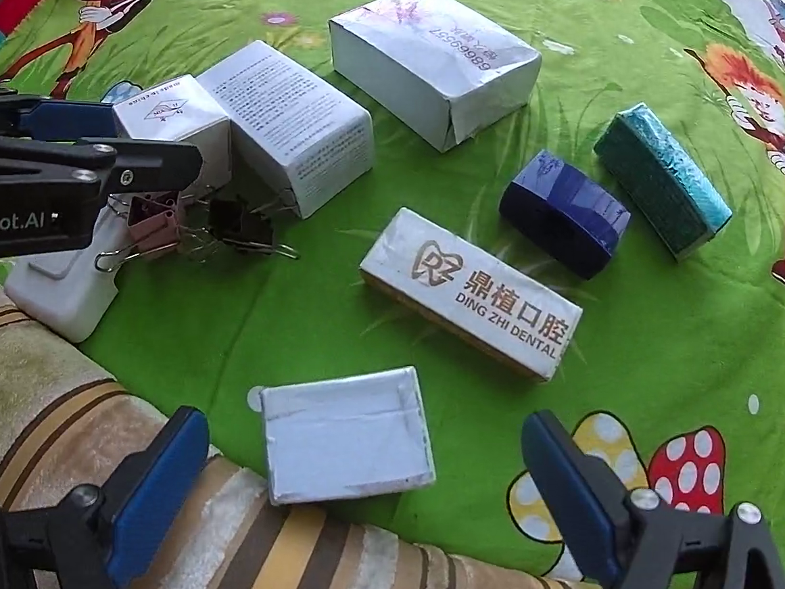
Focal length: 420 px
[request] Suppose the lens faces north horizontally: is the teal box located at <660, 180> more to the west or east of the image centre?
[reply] east
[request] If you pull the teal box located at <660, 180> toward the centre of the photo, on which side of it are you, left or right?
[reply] left
